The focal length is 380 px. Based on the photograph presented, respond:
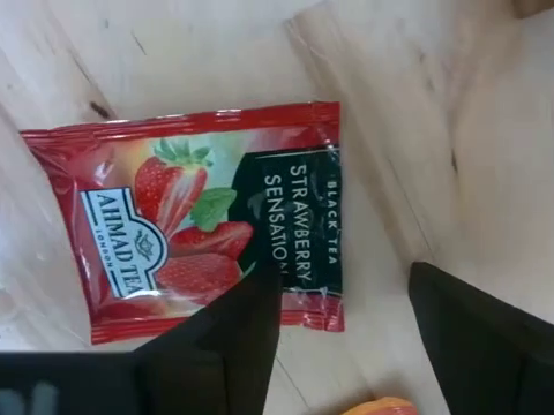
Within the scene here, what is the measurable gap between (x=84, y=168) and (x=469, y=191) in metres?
0.093

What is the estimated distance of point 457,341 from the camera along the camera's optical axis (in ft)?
0.248

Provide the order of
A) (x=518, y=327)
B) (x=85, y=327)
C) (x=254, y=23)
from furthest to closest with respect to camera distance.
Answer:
(x=85, y=327), (x=254, y=23), (x=518, y=327)

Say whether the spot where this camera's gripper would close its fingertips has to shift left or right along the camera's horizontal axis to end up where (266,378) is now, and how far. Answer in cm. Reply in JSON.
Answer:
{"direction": "left", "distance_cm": 2.3}

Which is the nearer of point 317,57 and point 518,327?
point 518,327

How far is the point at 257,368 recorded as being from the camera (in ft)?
0.257

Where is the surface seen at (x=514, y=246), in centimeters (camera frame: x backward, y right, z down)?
(-9.1, 6.1, 1.0)

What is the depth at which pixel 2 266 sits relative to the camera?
111 millimetres

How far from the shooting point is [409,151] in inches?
3.43

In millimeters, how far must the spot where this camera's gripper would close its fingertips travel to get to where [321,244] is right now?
18

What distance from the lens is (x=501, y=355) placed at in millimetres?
61

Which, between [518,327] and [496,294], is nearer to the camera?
[518,327]

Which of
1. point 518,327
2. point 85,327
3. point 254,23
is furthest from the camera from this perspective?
point 85,327

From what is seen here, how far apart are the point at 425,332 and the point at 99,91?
0.324 feet

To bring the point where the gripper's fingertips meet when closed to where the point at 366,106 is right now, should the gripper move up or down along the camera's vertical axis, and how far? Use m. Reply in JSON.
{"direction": "up", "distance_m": 0.042}

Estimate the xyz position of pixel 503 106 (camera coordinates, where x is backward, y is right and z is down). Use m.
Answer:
(-0.081, 0.052, -0.023)

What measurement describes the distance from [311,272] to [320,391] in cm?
4.1

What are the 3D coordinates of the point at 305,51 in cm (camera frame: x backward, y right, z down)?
(-8.3, 0.6, -3.5)

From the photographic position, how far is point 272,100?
3.45 inches

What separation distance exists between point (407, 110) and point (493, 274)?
0.050 metres

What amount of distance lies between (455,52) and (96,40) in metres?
0.081

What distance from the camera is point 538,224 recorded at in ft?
0.290

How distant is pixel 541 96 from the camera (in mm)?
80

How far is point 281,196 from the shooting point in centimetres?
9.3

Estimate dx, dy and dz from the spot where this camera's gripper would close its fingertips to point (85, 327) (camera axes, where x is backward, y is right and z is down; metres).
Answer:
(-0.007, -0.077, 0.016)

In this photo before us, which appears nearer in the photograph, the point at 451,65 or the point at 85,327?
the point at 451,65

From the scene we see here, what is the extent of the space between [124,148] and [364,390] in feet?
0.311
